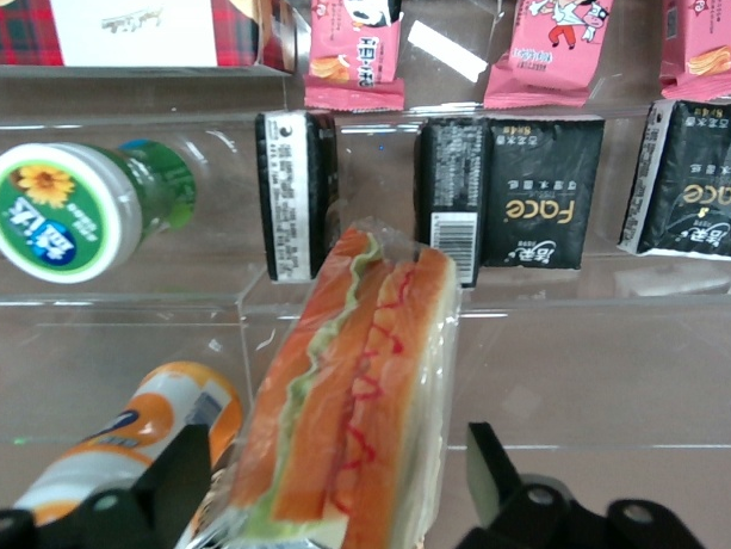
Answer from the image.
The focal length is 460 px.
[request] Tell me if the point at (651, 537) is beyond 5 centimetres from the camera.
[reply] Yes
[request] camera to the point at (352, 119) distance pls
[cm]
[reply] 24.5 centimetres
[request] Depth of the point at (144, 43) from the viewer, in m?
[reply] 0.211 metres
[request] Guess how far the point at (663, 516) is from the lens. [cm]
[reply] 8.8 centimetres
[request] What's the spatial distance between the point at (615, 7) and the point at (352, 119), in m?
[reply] 0.195 metres
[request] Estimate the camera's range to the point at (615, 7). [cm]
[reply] 29.0 centimetres
